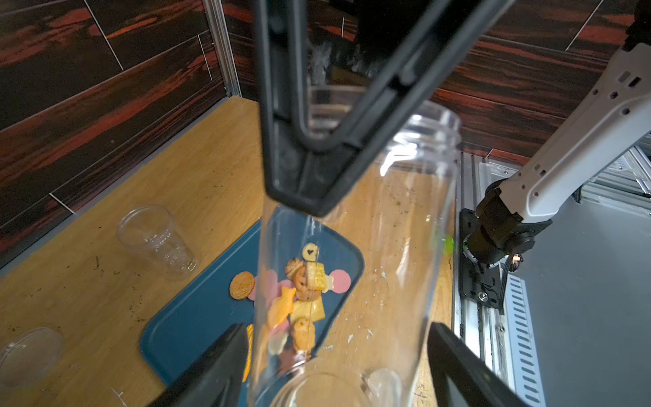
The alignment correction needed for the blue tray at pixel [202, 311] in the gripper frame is 20.4 centimetres left and 20.9 centimetres down.
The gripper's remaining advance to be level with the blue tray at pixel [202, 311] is 18.5 centimetres.
